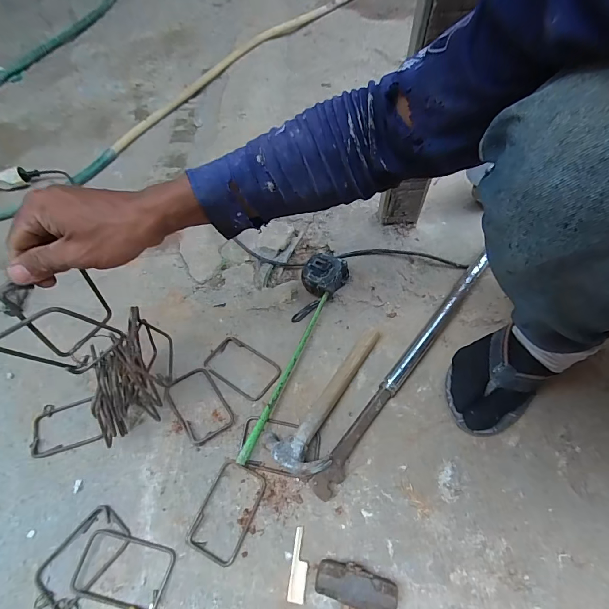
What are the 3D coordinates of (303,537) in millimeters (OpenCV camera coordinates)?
(0, 311, 450)

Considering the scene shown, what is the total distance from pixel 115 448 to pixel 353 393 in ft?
1.210

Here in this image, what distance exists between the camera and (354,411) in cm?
52.4

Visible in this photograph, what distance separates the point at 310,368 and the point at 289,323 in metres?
0.091

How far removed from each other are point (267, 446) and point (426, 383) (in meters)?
0.260

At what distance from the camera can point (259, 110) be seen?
0.893 metres

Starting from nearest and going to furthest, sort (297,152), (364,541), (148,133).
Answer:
(297,152) → (364,541) → (148,133)

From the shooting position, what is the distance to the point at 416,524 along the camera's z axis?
44.6cm

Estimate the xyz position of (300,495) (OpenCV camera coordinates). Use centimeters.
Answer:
(-0.5, 27.1, 48.2)

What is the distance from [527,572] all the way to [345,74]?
3.638ft

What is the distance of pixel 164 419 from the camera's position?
1.748ft

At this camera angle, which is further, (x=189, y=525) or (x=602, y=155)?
(x=189, y=525)

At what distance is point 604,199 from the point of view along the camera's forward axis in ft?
0.544

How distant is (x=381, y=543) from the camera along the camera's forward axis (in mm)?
439

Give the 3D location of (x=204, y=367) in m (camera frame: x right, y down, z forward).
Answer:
(-0.165, 0.107, 0.575)

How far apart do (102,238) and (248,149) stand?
0.148 m

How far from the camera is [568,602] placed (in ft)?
1.301

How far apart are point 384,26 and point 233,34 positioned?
473 mm

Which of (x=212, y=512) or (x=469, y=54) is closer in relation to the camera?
(x=469, y=54)

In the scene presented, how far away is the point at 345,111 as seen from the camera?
319 mm

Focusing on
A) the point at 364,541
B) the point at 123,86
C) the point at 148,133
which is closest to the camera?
the point at 364,541

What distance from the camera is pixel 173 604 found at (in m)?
0.421

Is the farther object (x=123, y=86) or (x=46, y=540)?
(x=123, y=86)
